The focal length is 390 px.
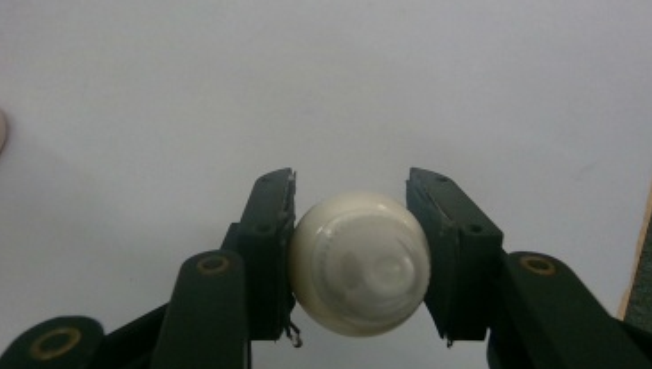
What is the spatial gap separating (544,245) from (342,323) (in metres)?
0.163

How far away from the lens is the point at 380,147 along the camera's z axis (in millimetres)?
205

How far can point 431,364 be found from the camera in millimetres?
186

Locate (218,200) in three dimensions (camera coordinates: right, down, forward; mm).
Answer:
(-54, 8, 194)

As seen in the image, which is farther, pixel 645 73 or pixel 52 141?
pixel 645 73

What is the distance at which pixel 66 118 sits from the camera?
7.78 inches

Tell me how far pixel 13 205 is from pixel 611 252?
0.995ft

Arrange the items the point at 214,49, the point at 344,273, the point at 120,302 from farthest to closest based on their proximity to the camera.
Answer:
the point at 214,49
the point at 120,302
the point at 344,273

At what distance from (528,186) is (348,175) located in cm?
9.5

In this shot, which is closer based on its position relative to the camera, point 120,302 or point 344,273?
point 344,273

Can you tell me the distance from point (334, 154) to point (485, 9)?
12.6cm

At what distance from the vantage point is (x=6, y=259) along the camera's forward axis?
0.599 ft

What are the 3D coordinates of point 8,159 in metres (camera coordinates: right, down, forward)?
(-0.162, -0.013, 0.192)

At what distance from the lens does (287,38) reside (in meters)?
0.214

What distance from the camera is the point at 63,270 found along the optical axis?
183 millimetres

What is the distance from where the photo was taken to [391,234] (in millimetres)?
78

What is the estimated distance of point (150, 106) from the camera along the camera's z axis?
0.202 metres

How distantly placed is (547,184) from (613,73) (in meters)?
0.080

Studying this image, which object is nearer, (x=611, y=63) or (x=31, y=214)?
(x=31, y=214)

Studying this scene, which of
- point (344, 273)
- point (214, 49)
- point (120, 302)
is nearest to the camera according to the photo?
point (344, 273)

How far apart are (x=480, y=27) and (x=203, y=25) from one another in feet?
0.517

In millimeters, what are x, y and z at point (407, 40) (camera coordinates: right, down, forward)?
(46, -82, 218)

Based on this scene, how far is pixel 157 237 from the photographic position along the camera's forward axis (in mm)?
189
